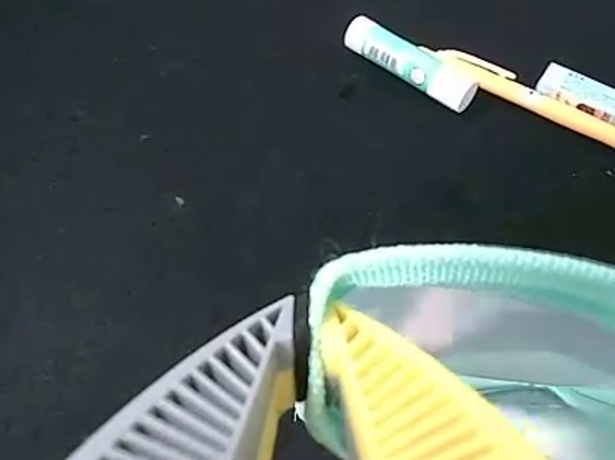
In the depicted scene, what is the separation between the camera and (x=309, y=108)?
32.6 centimetres

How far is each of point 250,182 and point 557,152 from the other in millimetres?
142

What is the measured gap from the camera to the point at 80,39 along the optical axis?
13.68 inches

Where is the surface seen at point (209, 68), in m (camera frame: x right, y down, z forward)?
(-0.048, -0.080, 0.337)

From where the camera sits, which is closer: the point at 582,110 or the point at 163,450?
the point at 163,450

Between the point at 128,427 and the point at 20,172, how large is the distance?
0.261 meters

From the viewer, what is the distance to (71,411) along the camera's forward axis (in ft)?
0.961

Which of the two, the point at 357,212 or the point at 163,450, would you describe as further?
the point at 357,212

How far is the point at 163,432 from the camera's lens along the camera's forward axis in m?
0.096

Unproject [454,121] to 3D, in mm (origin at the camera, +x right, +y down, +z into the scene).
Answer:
(70, -52, 318)

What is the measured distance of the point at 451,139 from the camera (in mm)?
316

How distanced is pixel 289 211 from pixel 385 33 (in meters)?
0.097

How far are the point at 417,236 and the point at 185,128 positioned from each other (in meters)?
0.121

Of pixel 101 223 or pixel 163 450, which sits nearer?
pixel 163 450

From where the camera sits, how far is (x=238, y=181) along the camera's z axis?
1.043 feet

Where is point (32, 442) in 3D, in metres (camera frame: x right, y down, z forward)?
(-0.112, 0.087, 0.290)

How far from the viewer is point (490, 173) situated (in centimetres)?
31.0

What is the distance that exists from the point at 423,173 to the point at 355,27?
0.260ft

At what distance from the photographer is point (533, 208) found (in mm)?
303

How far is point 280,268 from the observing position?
0.304 meters
